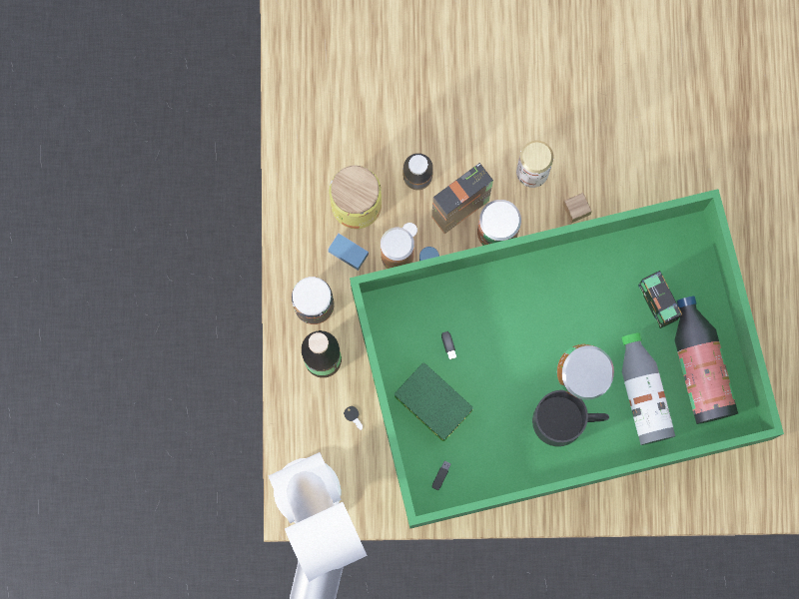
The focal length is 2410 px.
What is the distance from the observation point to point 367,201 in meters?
3.786

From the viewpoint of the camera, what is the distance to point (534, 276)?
12.835 feet

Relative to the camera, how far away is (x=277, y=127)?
3.949 m

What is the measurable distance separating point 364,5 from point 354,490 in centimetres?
79.9

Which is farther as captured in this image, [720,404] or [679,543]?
[679,543]

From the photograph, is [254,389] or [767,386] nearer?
[767,386]

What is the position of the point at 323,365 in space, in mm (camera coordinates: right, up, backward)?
(-119, -103, -3748)

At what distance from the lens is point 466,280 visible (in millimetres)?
3911

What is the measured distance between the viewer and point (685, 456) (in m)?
3.755

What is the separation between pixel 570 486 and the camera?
12.342 ft

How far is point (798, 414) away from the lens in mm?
3884

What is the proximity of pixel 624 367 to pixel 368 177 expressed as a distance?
51.2cm

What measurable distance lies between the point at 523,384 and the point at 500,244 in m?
0.245

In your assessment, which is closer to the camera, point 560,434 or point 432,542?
point 560,434

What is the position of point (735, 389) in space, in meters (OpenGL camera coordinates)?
(0.542, -0.146, -3.887)

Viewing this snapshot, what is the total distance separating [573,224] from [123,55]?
1.370 m

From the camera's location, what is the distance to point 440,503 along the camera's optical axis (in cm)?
386.2
